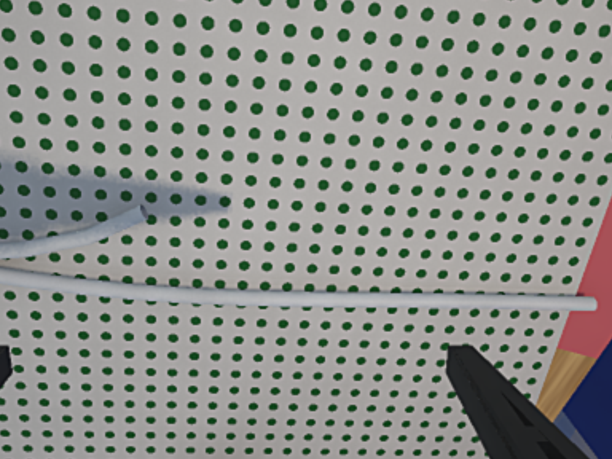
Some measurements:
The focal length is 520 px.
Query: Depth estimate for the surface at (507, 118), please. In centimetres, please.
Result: About 20.0 cm.
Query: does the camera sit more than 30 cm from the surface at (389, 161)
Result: No
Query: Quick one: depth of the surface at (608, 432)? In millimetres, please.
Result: Roughly 630 mm from the viewpoint.
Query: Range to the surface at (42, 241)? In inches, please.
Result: Its depth is about 7.7 in.
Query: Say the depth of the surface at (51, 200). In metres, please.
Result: I'd say 0.192 m.
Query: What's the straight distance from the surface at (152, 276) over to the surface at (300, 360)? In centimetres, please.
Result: Approximately 7.7 cm.
